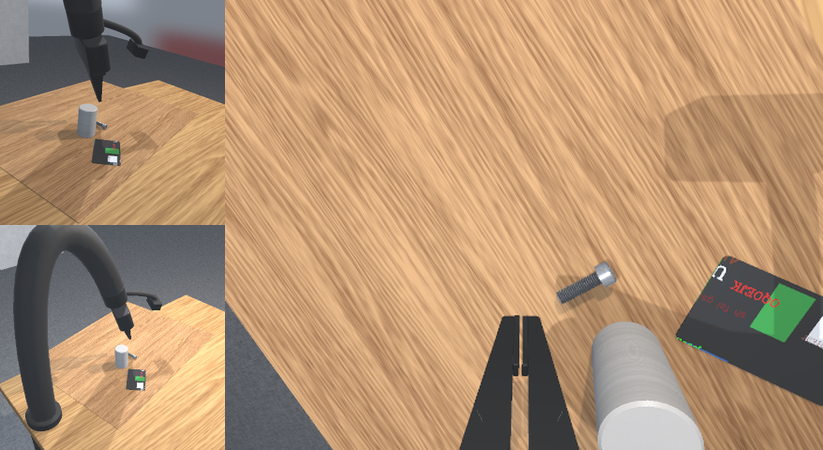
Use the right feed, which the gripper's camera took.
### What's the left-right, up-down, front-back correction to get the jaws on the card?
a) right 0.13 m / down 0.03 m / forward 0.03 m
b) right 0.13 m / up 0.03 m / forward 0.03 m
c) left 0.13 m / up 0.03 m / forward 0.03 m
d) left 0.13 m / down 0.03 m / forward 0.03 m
a

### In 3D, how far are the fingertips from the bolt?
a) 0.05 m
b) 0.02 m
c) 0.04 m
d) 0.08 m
a

